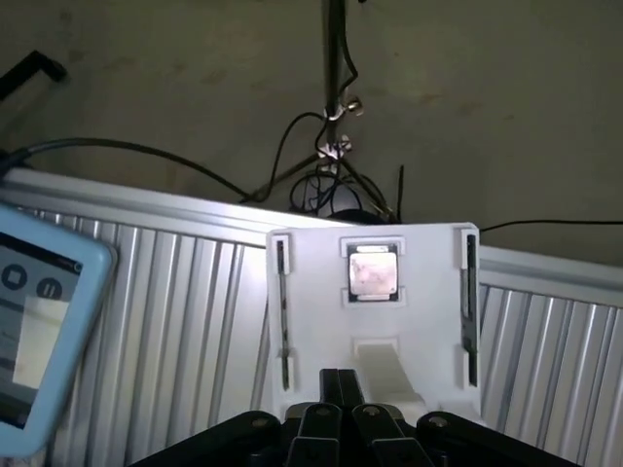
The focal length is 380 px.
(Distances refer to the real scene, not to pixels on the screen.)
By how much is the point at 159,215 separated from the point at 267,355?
0.17 m

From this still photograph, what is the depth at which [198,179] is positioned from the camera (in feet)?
4.05

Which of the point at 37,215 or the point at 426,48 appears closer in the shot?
the point at 37,215

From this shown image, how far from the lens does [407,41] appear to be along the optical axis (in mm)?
1217

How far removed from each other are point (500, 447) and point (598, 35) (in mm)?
1573

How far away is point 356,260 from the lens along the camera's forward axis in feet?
1.13

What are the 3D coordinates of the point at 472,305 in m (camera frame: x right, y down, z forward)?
(0.142, 0.059, 0.336)

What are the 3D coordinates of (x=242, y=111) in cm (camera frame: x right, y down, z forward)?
(-21.8, -40.7, 122.9)

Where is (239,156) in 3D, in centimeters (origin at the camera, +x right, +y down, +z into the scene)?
(-22.7, -26.2, 122.6)

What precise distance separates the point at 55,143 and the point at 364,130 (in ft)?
3.17

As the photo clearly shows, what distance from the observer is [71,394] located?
1.247 ft

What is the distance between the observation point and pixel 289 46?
1228 millimetres

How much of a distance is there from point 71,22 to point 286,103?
76.3cm

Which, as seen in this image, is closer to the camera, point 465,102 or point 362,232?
point 362,232

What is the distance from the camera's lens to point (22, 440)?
1.136 feet

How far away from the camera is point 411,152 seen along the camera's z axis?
3.980ft

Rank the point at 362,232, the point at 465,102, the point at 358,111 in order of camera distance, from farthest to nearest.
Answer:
the point at 465,102
the point at 358,111
the point at 362,232

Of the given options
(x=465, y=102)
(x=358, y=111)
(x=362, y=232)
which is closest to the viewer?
(x=362, y=232)

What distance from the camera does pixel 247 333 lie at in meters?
0.37

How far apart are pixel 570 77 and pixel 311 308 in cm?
131.6

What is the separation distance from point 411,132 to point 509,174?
1.112ft

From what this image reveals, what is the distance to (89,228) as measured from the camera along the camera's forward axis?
1.230ft

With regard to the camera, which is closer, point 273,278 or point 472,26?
point 273,278
